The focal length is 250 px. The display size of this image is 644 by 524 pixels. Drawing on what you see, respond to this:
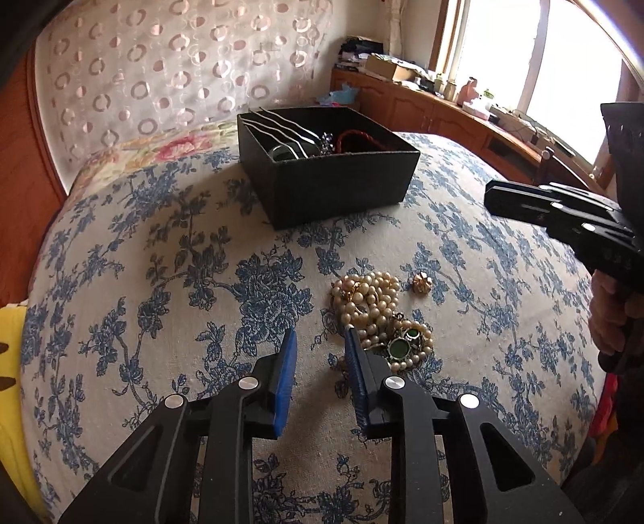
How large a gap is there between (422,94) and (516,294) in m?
1.55

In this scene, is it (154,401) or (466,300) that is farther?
(466,300)

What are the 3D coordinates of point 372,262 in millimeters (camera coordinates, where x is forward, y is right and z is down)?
(172, 35, -8)

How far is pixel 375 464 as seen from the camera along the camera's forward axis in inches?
3.69

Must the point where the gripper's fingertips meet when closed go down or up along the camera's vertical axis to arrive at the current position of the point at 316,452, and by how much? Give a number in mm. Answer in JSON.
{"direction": "down", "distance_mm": 50}

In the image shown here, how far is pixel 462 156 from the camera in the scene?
350mm

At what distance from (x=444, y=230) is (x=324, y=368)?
0.17m

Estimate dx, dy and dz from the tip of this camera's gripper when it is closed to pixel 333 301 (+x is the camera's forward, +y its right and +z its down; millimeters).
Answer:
(18, 7, -19)

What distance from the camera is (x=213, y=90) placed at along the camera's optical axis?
54.24 inches

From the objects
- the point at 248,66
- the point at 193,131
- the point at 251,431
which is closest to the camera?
the point at 251,431

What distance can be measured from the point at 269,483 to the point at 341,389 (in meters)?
0.06

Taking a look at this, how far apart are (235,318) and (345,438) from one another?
0.292 ft

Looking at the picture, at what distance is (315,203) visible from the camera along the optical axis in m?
0.17

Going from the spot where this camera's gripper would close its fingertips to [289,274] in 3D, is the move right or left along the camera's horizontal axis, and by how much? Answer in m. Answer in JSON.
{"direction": "left", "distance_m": 0.020}

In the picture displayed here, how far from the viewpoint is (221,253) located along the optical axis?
163 mm

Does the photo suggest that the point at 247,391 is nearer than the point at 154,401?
Yes

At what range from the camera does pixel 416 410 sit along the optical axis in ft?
0.21

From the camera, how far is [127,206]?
0.617 feet

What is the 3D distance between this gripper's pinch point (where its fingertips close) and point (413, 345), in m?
0.05

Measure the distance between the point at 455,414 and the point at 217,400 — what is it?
7.8 cm

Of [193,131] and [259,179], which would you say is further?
[193,131]

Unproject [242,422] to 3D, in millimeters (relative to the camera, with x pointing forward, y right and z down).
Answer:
(62, -23, 44)

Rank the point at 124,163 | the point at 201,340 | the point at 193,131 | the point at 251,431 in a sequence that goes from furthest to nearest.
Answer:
the point at 193,131
the point at 124,163
the point at 201,340
the point at 251,431

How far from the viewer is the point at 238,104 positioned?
157.4cm

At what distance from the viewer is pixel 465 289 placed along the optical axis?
16.7 centimetres

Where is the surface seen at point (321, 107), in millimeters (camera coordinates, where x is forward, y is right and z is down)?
(228, 0, -183)

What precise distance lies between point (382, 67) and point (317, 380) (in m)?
1.98
